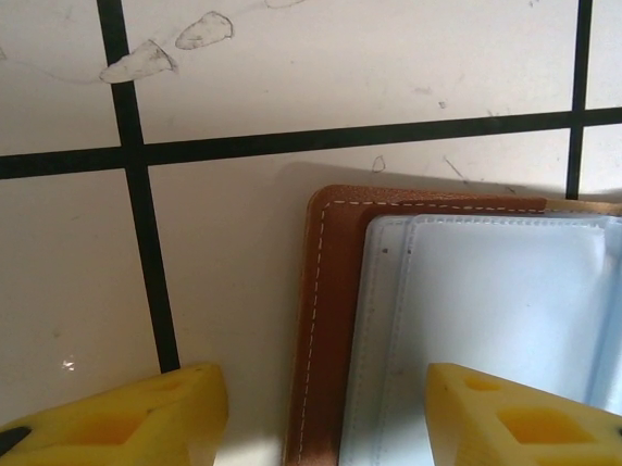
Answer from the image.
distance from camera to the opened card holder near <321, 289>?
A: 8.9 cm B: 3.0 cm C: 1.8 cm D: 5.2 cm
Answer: A
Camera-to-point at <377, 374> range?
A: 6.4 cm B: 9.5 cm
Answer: B
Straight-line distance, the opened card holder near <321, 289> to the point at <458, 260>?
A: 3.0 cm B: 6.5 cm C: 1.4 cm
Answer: A
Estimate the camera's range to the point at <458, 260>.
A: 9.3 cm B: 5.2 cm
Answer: A
